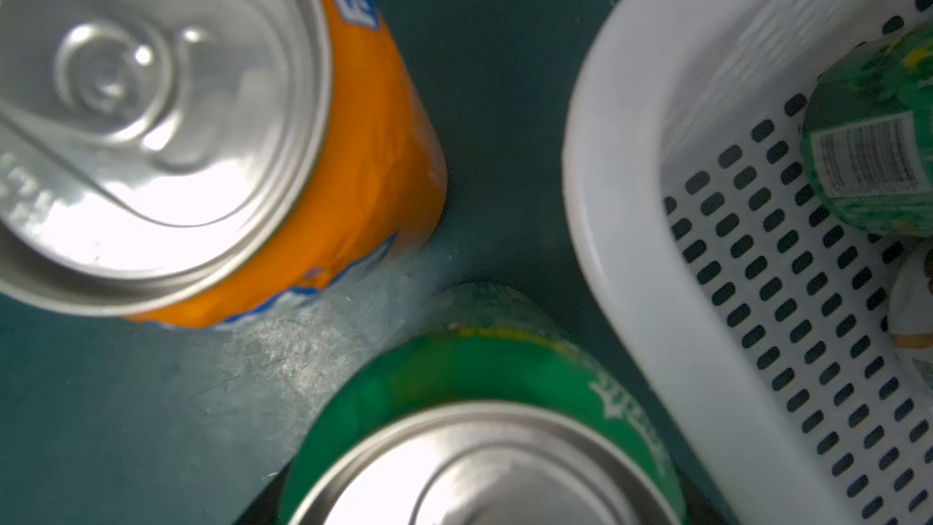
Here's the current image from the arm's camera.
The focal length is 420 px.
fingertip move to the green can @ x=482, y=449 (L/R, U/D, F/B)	right 0.1 centimeters, up 3.8 centimeters, back 2.4 centimeters
